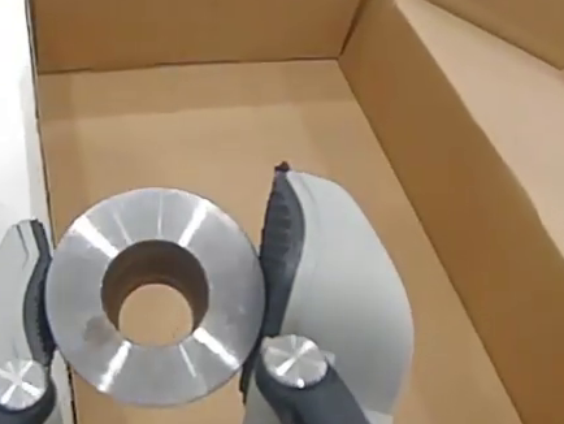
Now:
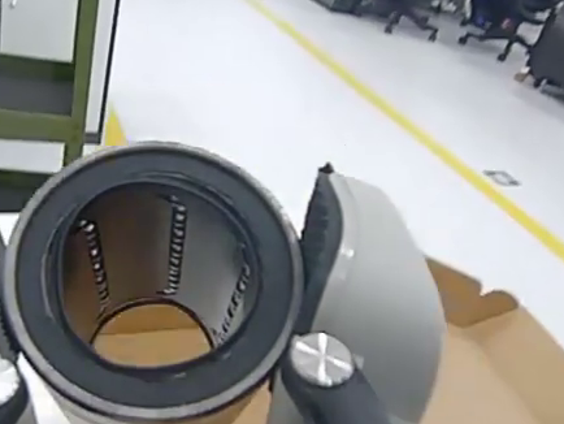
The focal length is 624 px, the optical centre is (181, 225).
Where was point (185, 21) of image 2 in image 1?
out of view
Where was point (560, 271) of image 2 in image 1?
out of view
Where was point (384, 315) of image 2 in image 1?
moved
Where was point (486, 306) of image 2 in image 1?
out of view
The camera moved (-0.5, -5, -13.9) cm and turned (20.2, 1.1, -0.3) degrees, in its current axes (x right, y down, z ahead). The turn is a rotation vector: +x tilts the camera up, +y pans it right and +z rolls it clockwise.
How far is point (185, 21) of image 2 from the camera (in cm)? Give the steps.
In image 1: out of view, so can't triangulate
Depth ≈ 337.9 cm
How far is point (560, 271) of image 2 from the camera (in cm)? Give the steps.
In image 1: out of view, so can't triangulate
Depth ≈ 184.7 cm
